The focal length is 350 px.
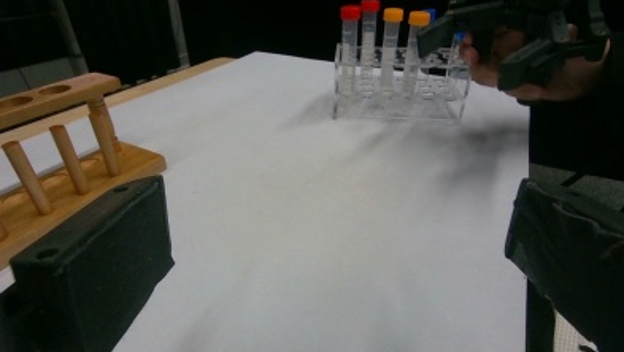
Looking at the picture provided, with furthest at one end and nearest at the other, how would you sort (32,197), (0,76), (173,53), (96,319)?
1. (173,53)
2. (0,76)
3. (32,197)
4. (96,319)

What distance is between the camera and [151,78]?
246.3cm

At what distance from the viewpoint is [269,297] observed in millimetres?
210

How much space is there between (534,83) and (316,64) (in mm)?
408

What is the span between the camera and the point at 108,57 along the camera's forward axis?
213.7 cm

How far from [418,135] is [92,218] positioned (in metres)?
0.374

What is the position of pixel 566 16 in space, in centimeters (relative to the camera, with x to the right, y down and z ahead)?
(20.5, -12.9, 28.1)

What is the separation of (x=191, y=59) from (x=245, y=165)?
1.381 m

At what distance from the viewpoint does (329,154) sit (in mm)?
359

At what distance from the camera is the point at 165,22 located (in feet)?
7.960

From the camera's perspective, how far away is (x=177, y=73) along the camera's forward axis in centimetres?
65.7

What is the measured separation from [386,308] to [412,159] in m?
0.184

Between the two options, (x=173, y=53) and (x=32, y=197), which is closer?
(x=32, y=197)

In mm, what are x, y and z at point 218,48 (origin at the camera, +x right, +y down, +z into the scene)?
(-418, -569, 1523)

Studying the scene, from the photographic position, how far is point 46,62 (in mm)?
1505

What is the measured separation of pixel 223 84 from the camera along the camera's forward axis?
545 mm

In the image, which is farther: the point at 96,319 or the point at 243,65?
the point at 243,65

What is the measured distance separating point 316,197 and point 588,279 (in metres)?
0.235

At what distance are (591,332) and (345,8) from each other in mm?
372

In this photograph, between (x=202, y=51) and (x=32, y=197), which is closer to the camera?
(x=32, y=197)

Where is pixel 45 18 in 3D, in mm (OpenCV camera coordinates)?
(-1219, -722, 1538)

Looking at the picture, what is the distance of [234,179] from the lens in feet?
1.045

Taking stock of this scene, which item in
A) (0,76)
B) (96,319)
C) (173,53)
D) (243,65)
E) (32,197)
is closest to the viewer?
(96,319)
